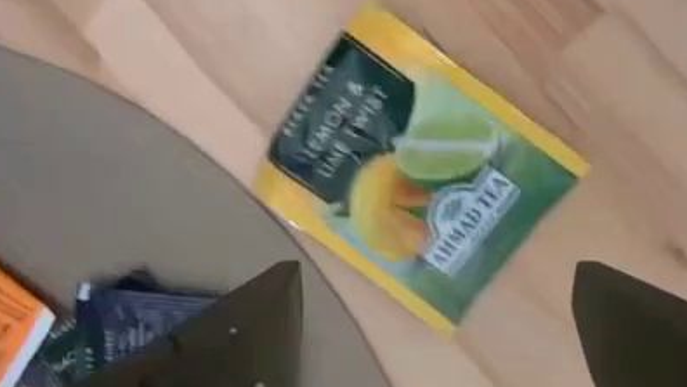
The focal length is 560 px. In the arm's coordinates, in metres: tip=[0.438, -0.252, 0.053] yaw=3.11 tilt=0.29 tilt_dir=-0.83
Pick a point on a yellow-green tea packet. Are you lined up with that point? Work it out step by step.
Yellow-green tea packet: at (422, 198)
Where the gripper would land: (465, 227)
Offset right in the image ≈ -0.012 m
Offset up in the image ≈ 0.008 m
Image right, in the arm's axes = (cos(yaw), sin(yaw)) = (cos(3.11), sin(3.11)) = (-1.000, 0.032)
Image up, in the arm's axes = (-sin(yaw), cos(yaw)) = (-0.032, -1.000)
Move = offset right * image right + offset up * image up = -0.012 * (-1.000, 0.032) + 0.008 * (-0.032, -1.000) = (0.012, -0.008) m
Goal = tip + move = (0.438, -0.252) + (0.012, -0.008) = (0.450, -0.260) m
Distance to move = sqrt(0.012^2 + (-0.008)^2) = 0.014 m
Lined up (within 0.02 m)? 0.014 < 0.02, so yes
